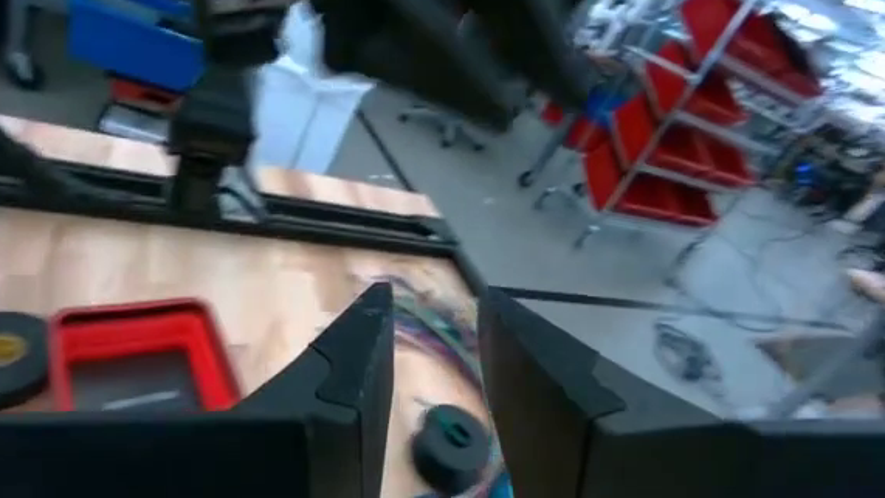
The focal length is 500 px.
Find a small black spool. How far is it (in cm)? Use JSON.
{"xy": [448, 444], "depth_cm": 42.1}
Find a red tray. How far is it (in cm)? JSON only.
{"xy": [98, 334], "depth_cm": 37.9}
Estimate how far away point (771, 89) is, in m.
2.80
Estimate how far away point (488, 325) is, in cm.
9.3
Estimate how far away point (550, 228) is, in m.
3.11
